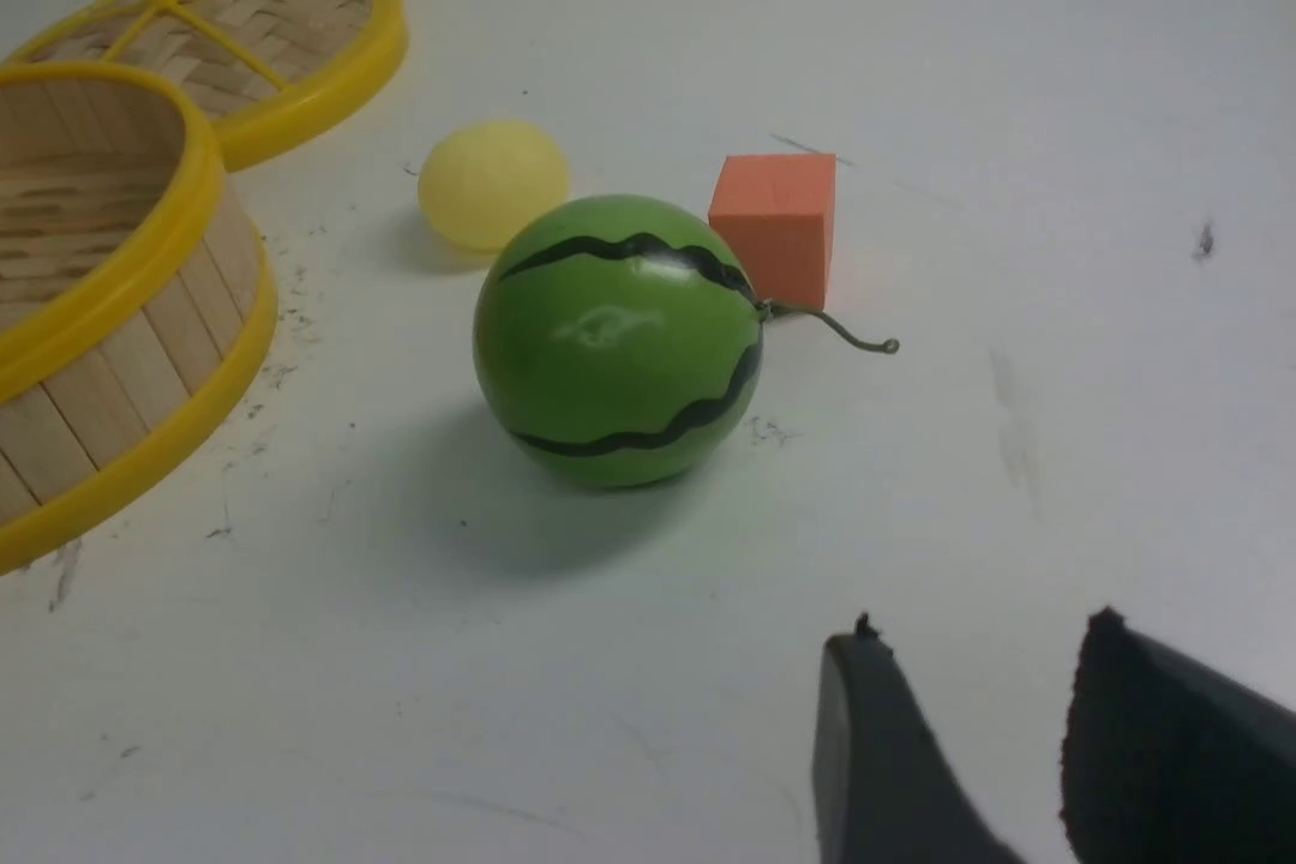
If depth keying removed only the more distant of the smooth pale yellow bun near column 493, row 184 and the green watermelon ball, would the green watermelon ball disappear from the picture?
no
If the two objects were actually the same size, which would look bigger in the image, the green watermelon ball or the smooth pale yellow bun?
the green watermelon ball
